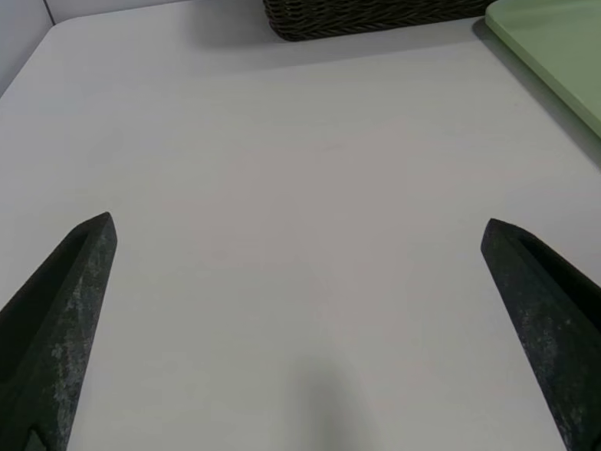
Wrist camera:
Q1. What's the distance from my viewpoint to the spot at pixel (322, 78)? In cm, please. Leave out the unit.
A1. 39.5

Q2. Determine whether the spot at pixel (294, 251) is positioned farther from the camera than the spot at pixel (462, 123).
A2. No

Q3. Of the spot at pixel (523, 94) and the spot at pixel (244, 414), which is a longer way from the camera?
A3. spot at pixel (523, 94)

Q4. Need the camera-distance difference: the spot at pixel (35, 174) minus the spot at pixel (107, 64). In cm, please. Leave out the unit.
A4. -12.8

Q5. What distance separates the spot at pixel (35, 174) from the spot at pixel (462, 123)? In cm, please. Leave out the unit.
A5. 28.7

